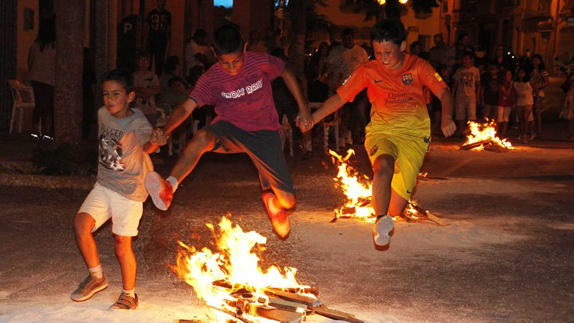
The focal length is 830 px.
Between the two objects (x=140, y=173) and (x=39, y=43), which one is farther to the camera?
(x=39, y=43)

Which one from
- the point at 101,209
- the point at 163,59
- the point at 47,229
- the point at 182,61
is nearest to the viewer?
the point at 101,209

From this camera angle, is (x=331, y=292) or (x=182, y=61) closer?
(x=331, y=292)

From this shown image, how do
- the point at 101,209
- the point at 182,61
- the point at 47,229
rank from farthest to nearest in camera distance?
the point at 182,61 → the point at 47,229 → the point at 101,209

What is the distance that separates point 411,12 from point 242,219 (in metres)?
56.3

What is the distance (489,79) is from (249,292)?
51.2 ft

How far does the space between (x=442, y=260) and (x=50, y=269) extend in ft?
10.8

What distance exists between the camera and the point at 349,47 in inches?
682

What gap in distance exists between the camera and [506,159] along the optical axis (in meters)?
15.9

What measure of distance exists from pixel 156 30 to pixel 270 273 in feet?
42.6

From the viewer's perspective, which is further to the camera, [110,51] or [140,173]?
[110,51]

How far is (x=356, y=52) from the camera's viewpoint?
17.2 meters

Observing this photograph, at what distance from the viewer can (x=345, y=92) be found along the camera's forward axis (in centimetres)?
732

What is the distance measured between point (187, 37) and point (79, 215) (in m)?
16.4

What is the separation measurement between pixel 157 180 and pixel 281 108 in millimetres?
9010

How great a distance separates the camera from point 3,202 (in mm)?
9859

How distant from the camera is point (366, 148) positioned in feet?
24.1

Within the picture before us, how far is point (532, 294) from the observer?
6164mm

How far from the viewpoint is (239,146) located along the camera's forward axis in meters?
6.81

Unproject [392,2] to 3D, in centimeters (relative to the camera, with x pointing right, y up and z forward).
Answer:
(649, 974, 5088)

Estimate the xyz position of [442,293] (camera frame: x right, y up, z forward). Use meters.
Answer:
(1.15, -0.98, 6.15)

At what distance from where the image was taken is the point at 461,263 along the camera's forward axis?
23.4 ft

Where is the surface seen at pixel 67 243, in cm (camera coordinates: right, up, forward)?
(-204, -76, 772)
